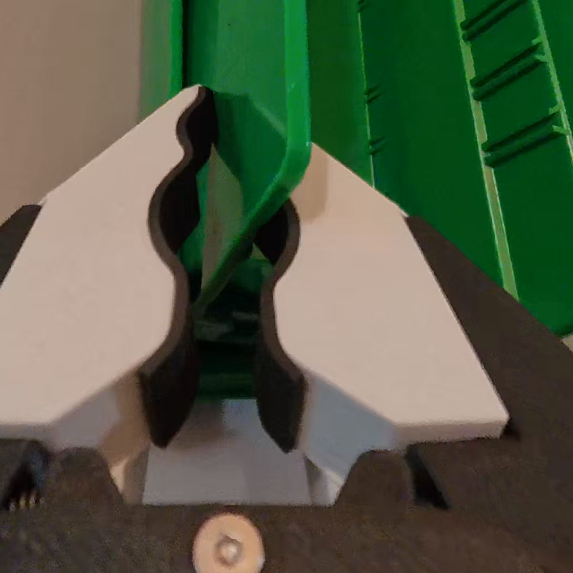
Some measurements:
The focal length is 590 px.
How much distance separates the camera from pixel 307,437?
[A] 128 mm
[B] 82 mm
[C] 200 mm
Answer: [B] 82 mm
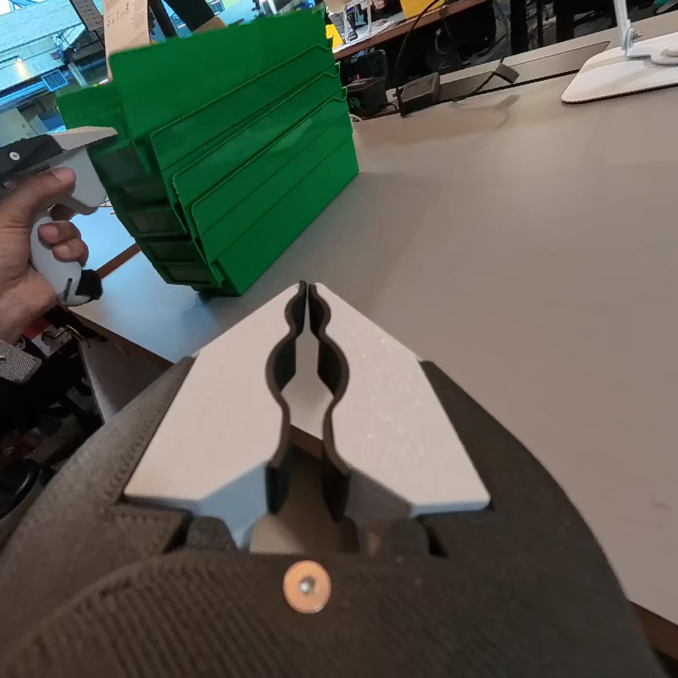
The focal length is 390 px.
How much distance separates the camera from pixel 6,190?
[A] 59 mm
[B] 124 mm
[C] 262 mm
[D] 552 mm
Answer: [C] 262 mm
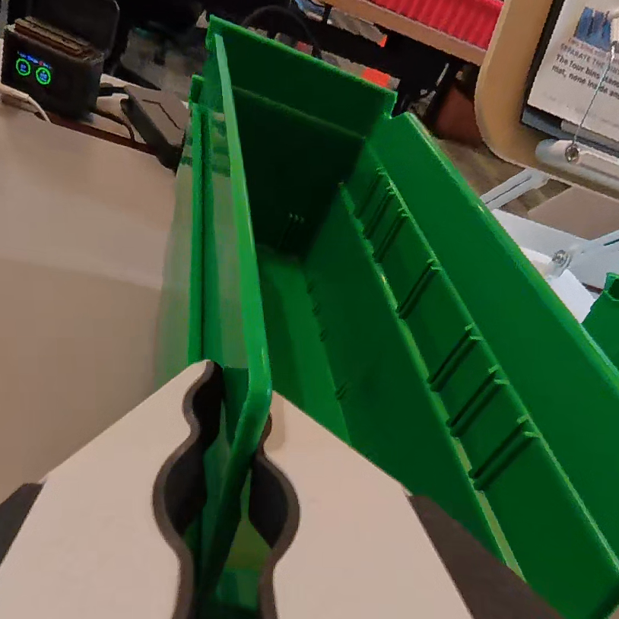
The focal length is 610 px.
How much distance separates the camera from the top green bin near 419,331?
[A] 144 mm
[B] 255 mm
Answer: [B] 255 mm
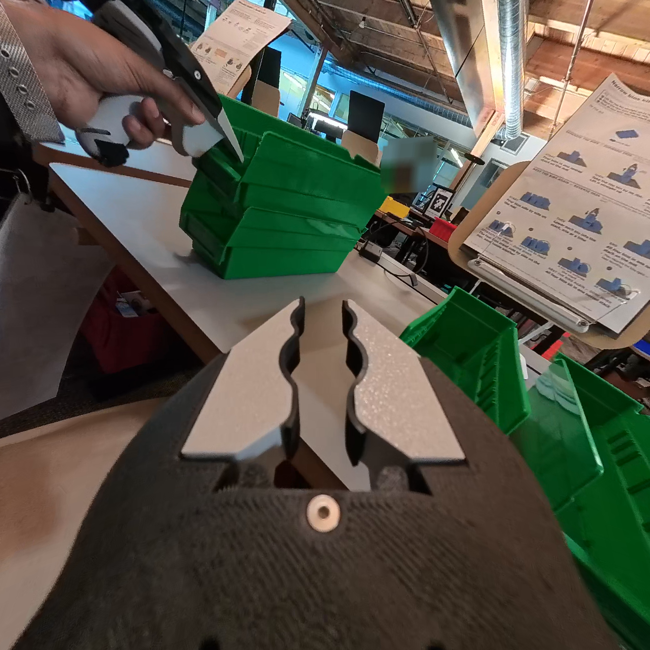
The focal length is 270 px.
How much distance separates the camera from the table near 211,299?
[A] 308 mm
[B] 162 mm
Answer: [A] 308 mm
